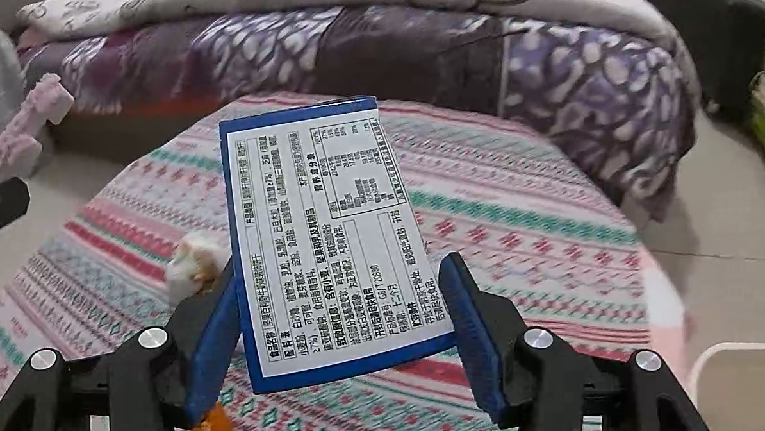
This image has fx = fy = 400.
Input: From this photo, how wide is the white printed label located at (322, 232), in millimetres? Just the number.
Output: 51
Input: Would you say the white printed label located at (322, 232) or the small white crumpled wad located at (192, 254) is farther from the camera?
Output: small white crumpled wad
